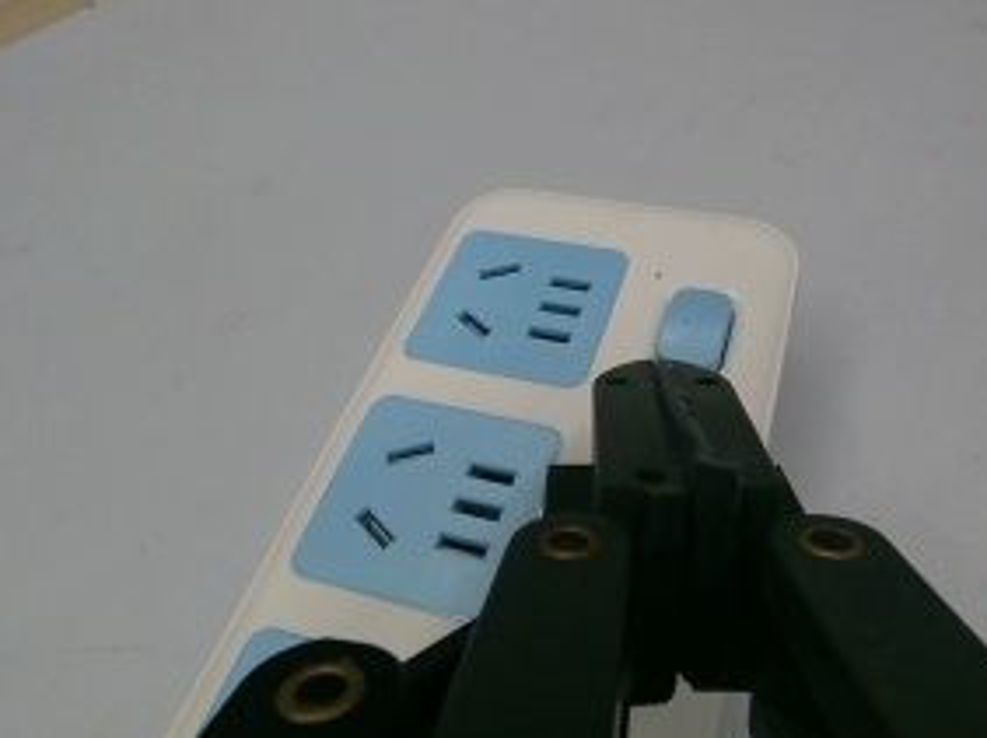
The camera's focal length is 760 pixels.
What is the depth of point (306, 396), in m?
0.169
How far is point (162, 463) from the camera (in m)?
0.163
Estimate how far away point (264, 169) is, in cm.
21.5
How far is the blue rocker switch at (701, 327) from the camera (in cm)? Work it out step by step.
True size ≈ 1.2 cm
Endpoints: (664, 319), (729, 333)
Size in pixels = √((729 − 664)² + (333 − 319)²) = 66 px
Distance = focal length × true size ÷ size in pixels = 760 × 1.2 ÷ 66 = 13.8 cm
